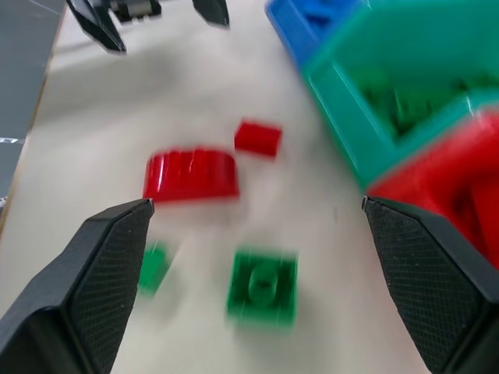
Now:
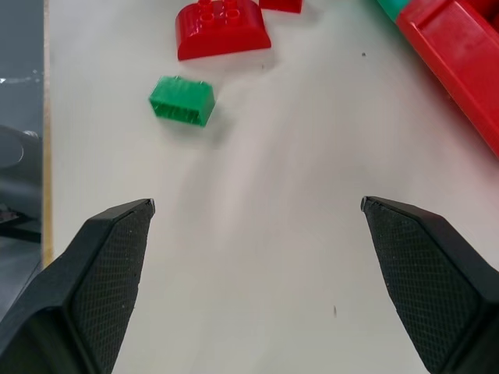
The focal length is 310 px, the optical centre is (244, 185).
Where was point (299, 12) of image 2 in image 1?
[274, 159]
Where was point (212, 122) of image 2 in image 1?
[165, 288]
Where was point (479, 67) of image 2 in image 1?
hidden
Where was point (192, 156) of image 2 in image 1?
[136, 331]
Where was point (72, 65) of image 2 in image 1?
[37, 203]
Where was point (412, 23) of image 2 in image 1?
hidden
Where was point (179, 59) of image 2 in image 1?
hidden
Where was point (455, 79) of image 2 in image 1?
hidden
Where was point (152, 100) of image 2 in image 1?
hidden
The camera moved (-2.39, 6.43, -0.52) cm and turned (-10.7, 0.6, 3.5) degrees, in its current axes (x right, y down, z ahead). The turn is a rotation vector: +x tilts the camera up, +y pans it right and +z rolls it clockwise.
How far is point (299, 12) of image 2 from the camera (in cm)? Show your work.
Match in image 1: (274, 159)
Lens distortion: small
Without the rotation = (274, 159) rotated by (10.7, -0.6, -3.5) degrees = (268, 97)
Parallax in y = 97 - 12 = 85 px
Pixels from centre = 97 - 185 = -88 px
Depth = (focal length · move down - pixels from centre · move ahead) / parallax = (310 · 6.43 - (-88) · (-0.52)) / 85 = (1993.3 - 45.76) / 85 = 1947.54 / 85 = 22.9 cm
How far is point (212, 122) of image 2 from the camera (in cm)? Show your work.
Match in image 1: (165, 288)
Lens distortion: small
Without the rotation = (165, 288) rotated by (10.7, -0.6, -3.5) degrees = (170, 231)
Parallax in y = 231 - 122 = 109 px
Pixels from centre = 231 - 185 = 46 px
Depth = (focal length · move down - pixels from centre · move ahead) / parallax = (310 · 6.43 - 46 · (-0.52)) / 109 = (1993.3 - (-23.92)) / 109 = 2017.22 / 109 = 18.5 cm
